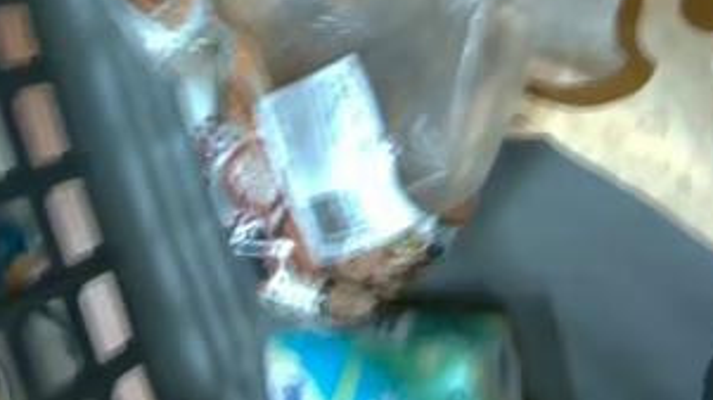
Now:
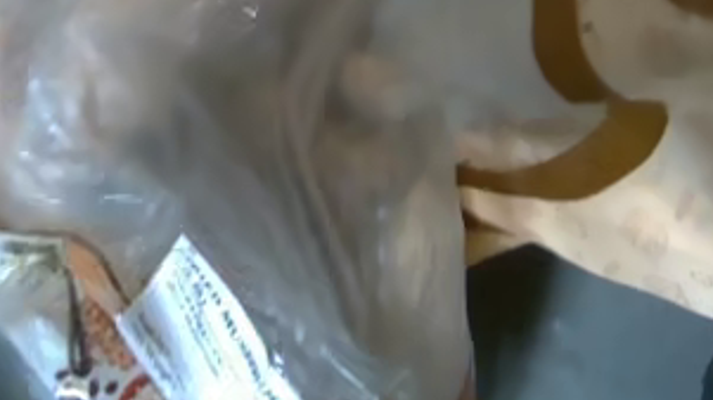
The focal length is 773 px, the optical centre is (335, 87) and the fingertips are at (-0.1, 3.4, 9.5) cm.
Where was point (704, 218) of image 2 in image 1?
[647, 130]
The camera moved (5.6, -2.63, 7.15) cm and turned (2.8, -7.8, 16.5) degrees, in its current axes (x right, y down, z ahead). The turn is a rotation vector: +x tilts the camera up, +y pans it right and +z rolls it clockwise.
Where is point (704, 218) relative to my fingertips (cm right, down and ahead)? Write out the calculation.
Match in image 1: (647, 130)
Lens distortion: small
With the camera's turn undone = (647, 130) rotated by (-2.8, 7.8, -16.5) degrees = (781, 59)
Shift in y = 59 - 218 = -159 px
Pixels from centre = 59 - 87 = -28 px
Depth = (focal length * move down - pixels from centre * move ahead) / shift = (773 * (-2.63) - (-28) * 7.15) / (-159) = (-2032.99 - (-200.2)) / (-159) = -1832.79 / (-159) = 11.5 cm
Right of the camera = (x - centre x) * depth / focal length = (704 - 335) * 11.5 / 773 = 5.5 cm
Down from the camera = (y - centre y) * depth / focal length = (218 - 87) * 11.5 / 773 = 1.9 cm
From the fingertips = (right, down, depth) - fingertips = (5.5, 1.9, 11.5) - (-0.1, 3.4, 9.5) = (5.6, -1.5, 2.0) cm
Between the fingers? no
